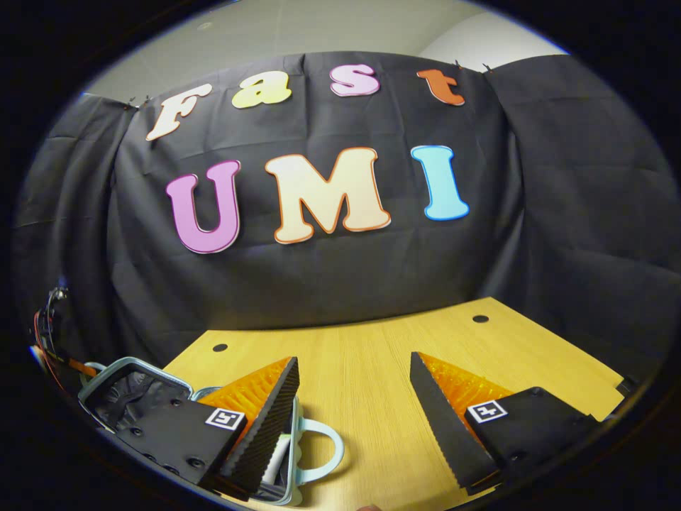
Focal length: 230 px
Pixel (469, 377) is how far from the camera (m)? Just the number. 0.093
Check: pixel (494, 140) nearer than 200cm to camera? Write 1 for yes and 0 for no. 1
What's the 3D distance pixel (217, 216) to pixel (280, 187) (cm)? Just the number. 22.5
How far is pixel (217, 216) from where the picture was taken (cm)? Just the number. 62.8
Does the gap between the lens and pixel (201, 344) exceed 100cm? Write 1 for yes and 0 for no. 0
